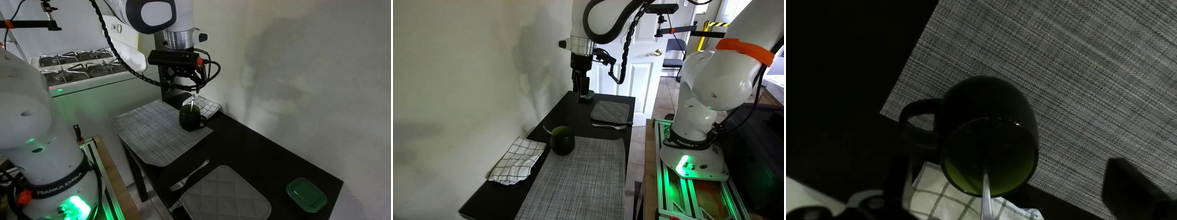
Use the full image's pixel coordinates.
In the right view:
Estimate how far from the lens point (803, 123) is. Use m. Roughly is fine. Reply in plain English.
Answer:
From the look of it, point (803, 123) is 0.40 metres from the camera.
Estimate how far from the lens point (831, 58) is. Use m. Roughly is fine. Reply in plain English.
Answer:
From the look of it, point (831, 58) is 0.37 metres from the camera.
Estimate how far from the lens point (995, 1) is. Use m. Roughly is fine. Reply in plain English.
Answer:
From the look of it, point (995, 1) is 0.36 metres from the camera.
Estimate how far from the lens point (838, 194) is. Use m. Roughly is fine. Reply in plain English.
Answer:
From the look of it, point (838, 194) is 0.45 metres from the camera.
